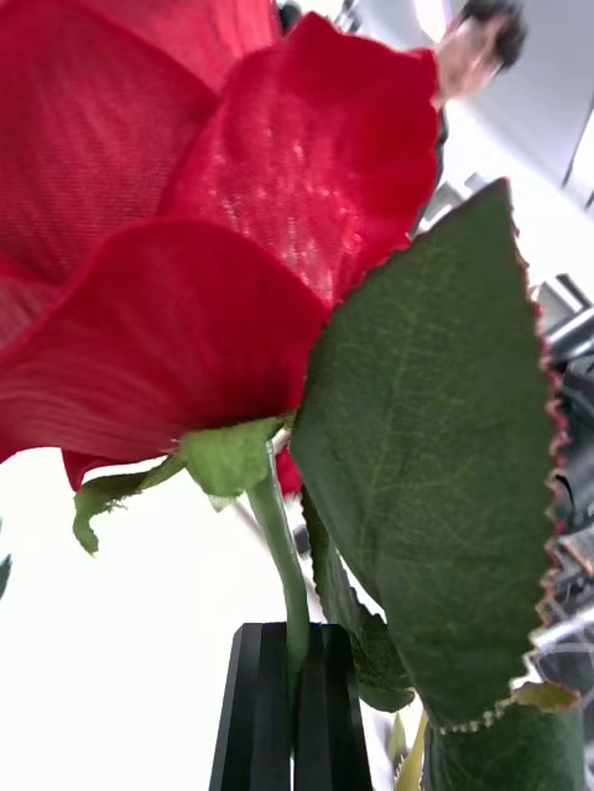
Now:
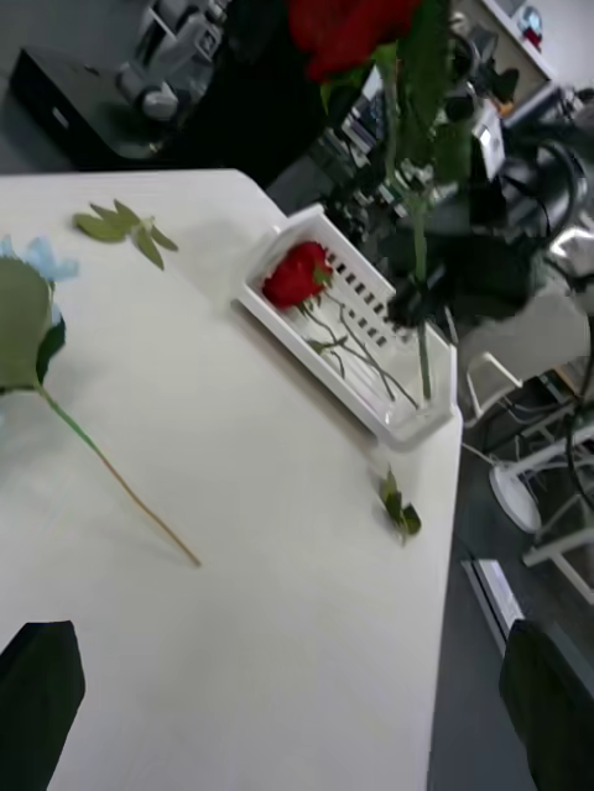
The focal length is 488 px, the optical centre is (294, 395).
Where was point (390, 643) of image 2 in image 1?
out of view
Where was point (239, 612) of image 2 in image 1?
out of view
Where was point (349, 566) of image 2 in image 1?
out of view
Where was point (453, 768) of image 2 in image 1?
out of view
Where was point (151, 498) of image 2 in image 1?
out of view
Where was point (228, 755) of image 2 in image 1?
out of view
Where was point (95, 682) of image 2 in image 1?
out of view
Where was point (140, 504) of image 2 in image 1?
out of view
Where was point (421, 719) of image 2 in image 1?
out of view
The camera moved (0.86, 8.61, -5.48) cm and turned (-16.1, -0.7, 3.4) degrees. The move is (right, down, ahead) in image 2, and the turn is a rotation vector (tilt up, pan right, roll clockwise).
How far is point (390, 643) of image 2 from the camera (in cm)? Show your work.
In image 1: out of view, so can't triangulate
Estimated depth: about 51.1 cm
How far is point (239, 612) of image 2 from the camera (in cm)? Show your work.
In image 1: out of view, so can't triangulate
Estimated depth: about 41.2 cm
